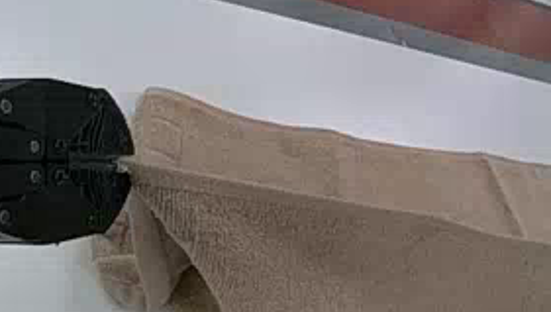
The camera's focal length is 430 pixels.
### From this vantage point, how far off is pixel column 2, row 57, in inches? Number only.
14.0

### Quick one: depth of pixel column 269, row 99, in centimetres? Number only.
43.1

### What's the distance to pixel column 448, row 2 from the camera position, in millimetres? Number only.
2810

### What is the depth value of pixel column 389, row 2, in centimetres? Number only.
250.8

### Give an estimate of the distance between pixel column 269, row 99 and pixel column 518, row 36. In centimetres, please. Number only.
304.7

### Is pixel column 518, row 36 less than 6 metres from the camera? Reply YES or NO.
YES

